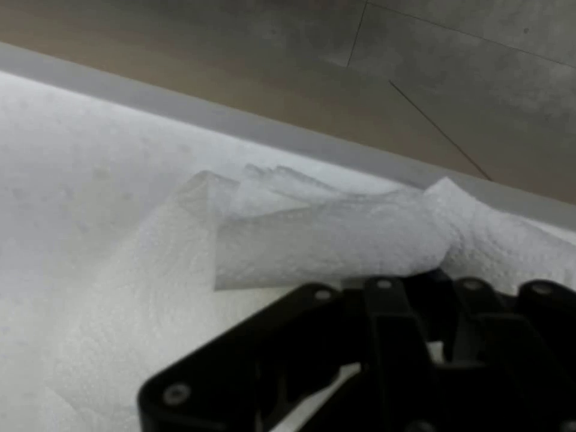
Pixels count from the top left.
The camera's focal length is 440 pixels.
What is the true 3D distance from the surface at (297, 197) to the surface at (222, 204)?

Roughly 3 centimeters

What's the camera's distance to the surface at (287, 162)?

Roughly 16 centimeters

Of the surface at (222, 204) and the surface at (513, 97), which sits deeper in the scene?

The surface at (513, 97)

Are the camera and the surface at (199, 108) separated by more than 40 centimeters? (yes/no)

No

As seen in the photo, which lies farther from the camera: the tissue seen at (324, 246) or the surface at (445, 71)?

The surface at (445, 71)

